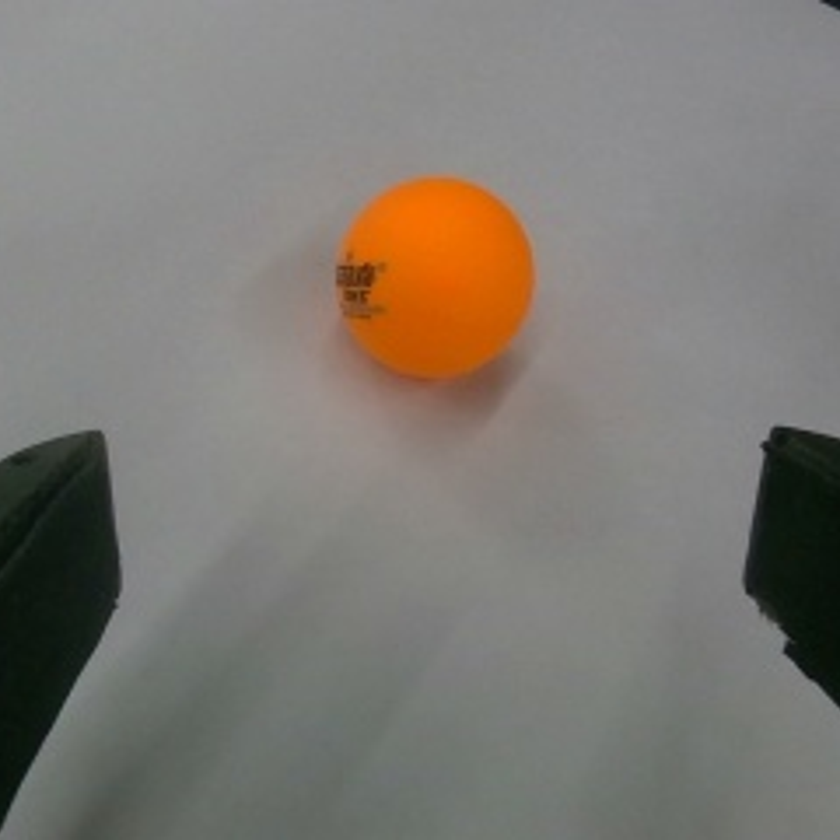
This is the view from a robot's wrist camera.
width of the orange ball?
1. 0.037 meters
2. 0.017 meters
3. 0.008 meters
Answer: 1
Work out how far the orange ball is from the camera's viewpoint.
1. 0.137 meters
2. 0.208 meters
Answer: 1
